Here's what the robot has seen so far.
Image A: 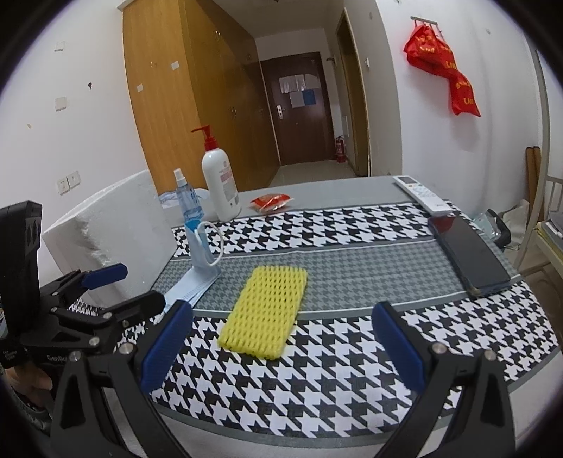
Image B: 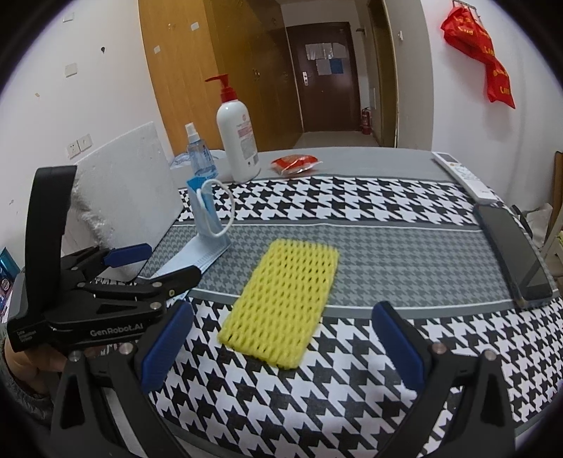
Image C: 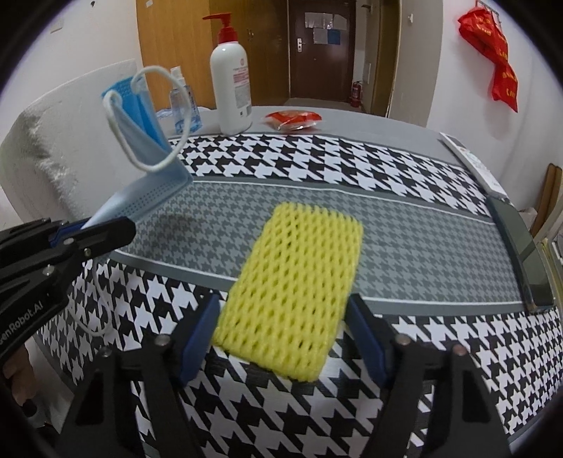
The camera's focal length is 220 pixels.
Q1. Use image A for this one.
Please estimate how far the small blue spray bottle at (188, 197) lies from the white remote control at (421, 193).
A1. 0.492m

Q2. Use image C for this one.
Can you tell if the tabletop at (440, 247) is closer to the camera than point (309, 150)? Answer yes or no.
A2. Yes

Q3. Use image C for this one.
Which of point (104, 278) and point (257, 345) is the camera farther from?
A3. Point (104, 278)

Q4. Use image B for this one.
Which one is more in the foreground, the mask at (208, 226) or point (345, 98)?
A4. The mask at (208, 226)

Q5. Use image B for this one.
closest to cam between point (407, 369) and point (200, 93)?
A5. Point (407, 369)

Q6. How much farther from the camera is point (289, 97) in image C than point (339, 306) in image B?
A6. 2.959m

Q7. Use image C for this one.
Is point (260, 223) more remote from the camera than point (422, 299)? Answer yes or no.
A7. Yes

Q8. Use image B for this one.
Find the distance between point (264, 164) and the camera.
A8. 0.428m

